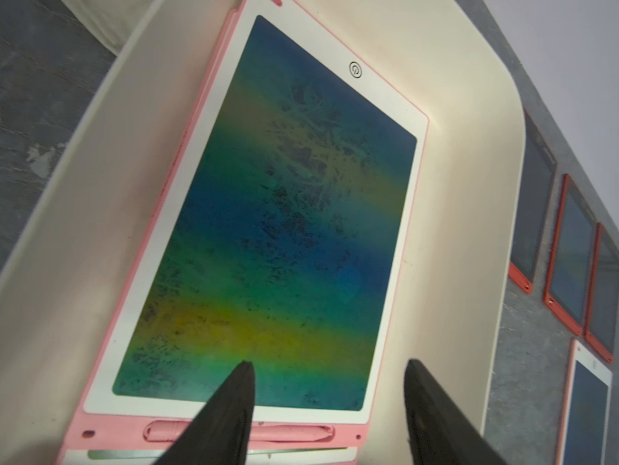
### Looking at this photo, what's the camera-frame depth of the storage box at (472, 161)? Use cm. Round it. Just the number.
23

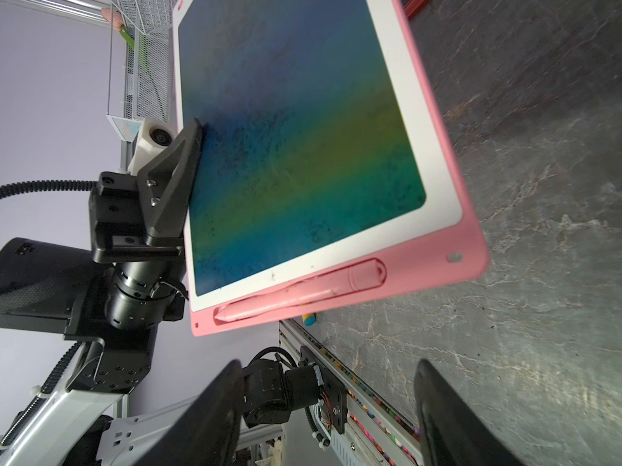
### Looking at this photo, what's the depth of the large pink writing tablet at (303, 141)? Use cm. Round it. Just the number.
12

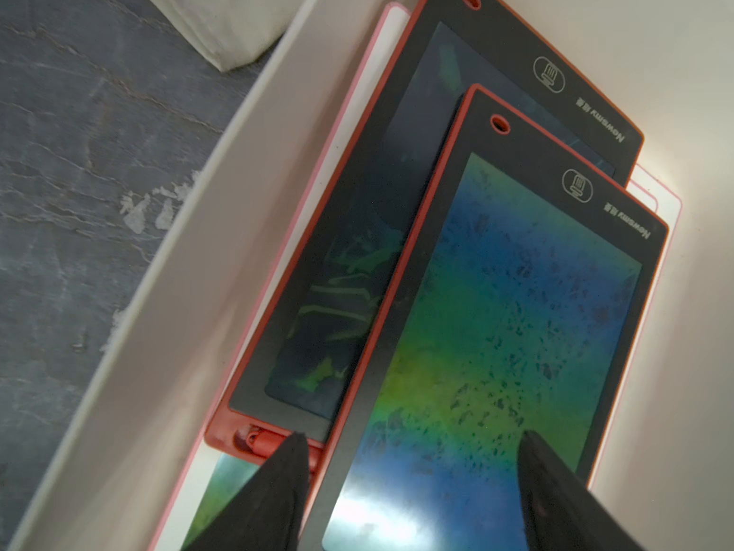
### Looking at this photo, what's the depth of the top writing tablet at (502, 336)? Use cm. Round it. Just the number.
15

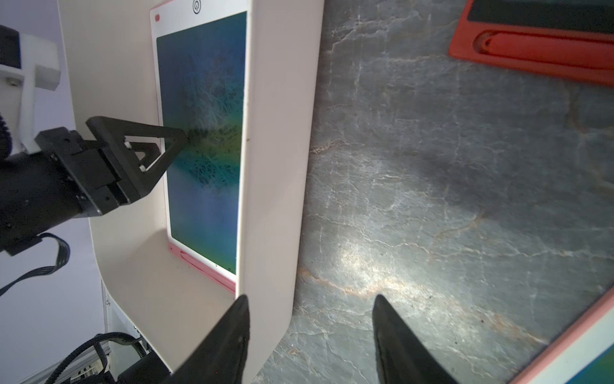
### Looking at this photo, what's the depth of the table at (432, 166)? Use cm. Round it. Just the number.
13

